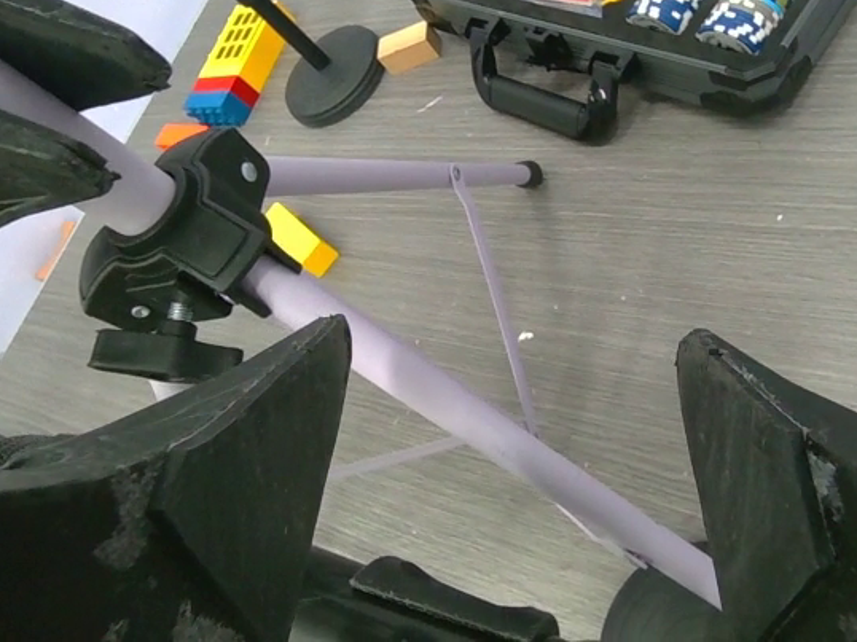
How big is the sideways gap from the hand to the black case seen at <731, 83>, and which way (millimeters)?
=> Maybe 123 mm right.
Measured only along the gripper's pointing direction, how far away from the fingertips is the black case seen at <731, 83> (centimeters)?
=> About 25.1 cm, forward only.
